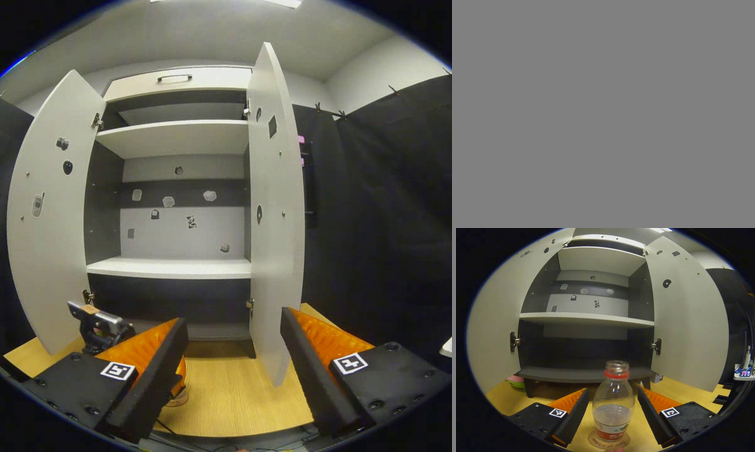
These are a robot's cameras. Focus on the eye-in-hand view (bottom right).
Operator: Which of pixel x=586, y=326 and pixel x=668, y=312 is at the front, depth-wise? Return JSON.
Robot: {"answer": "pixel x=668, y=312"}
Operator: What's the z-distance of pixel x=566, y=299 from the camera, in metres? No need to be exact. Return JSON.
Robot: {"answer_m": 0.50}
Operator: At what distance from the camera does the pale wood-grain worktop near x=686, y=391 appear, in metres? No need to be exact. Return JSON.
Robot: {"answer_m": 0.34}
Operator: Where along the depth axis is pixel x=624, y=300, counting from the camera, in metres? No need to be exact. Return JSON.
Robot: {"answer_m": 0.58}
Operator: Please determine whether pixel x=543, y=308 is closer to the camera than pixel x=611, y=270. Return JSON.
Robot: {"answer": true}
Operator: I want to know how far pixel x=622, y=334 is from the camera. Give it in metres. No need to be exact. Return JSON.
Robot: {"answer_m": 0.57}
